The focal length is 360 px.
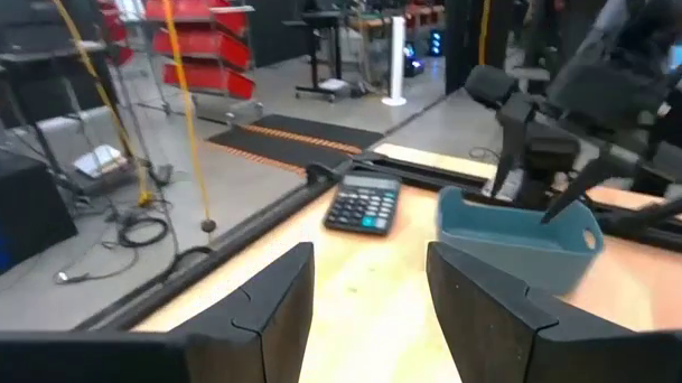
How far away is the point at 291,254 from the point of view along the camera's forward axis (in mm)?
96

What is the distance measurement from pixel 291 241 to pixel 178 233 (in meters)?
1.853

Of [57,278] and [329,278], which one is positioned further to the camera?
[57,278]

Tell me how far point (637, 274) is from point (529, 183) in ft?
0.654

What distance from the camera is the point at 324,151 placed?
323.7 centimetres

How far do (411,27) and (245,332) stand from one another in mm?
5818

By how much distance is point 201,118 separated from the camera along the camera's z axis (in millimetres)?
4347

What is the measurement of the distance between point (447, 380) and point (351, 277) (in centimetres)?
19.3

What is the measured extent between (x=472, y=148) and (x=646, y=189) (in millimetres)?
2461

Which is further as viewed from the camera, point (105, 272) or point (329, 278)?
point (105, 272)

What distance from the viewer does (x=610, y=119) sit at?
0.851 ft

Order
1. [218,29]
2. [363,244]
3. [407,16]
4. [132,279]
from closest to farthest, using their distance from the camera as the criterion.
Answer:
[363,244]
[132,279]
[218,29]
[407,16]

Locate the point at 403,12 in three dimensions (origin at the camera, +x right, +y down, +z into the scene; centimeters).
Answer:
(86.0, -244.9, 500.9)

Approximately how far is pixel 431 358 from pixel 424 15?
18.738ft

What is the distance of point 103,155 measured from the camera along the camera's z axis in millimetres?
2828

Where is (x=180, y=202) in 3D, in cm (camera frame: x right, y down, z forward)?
(-115.0, 7.7, 258.7)

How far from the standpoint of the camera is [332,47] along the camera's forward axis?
4.972 meters

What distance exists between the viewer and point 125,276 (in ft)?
6.153

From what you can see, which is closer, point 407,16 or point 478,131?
point 478,131

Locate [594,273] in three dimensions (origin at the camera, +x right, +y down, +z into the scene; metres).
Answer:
(0.357, 0.116, 0.508)

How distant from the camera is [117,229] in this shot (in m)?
2.294

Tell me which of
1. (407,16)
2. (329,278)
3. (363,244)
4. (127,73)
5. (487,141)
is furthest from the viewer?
(407,16)

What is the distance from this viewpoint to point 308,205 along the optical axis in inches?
28.16
